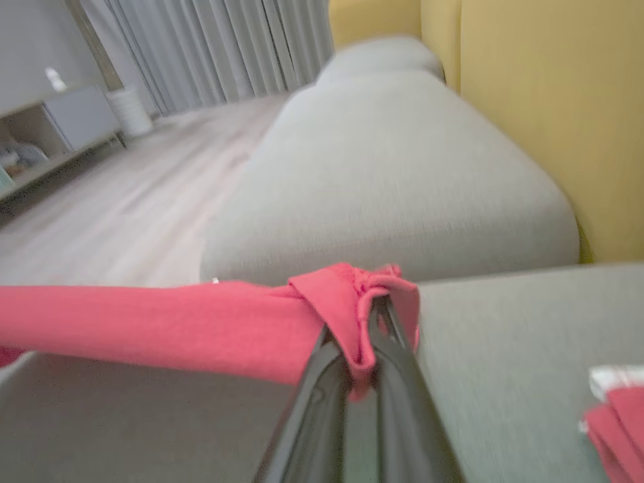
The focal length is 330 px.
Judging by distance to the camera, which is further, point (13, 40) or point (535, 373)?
point (13, 40)

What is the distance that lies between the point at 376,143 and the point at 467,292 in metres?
0.409

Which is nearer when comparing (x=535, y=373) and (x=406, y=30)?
(x=535, y=373)

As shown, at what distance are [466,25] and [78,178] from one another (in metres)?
2.469

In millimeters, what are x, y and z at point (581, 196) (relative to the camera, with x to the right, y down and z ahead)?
(363, -65, 427)

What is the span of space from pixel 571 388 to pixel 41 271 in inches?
67.82

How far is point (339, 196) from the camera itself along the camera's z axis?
1.638 feet

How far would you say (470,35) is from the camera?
102.7 centimetres

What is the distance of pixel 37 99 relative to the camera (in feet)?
7.087

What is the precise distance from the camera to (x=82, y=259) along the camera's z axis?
1.362 metres

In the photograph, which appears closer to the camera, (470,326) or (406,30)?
(470,326)

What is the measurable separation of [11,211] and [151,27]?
7.082ft

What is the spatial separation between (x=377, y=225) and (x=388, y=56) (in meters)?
1.467

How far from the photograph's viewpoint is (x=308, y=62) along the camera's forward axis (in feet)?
10.662

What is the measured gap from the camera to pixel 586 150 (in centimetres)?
41.5

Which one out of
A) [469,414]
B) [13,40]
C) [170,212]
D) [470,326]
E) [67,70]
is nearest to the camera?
[469,414]

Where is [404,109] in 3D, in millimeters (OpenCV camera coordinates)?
(189, -303, 764)

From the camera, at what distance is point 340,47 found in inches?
97.06

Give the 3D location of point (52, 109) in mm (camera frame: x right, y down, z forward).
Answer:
(-1673, -818, 2247)

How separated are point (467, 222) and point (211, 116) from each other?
318.1 cm

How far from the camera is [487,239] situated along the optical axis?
0.408m

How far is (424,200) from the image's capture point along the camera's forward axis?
17.57 inches

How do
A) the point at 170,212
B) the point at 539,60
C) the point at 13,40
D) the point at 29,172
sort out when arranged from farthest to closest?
the point at 13,40
the point at 29,172
the point at 170,212
the point at 539,60
